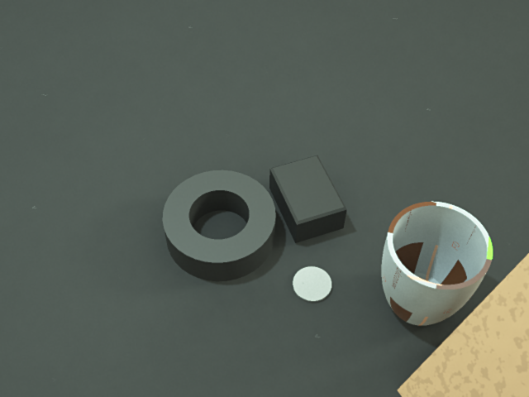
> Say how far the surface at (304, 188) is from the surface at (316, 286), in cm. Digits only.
5.4
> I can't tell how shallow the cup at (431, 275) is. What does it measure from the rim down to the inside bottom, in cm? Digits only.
5.0
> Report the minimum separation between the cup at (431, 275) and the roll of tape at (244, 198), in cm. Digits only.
5.9
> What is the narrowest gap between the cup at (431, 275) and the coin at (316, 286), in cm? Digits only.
2.7
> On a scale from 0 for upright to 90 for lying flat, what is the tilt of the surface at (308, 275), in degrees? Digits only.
90
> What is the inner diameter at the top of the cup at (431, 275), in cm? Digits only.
4.3
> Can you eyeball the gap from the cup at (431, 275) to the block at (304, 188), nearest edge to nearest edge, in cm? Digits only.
3.4
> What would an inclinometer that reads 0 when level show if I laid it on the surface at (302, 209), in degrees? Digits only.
0
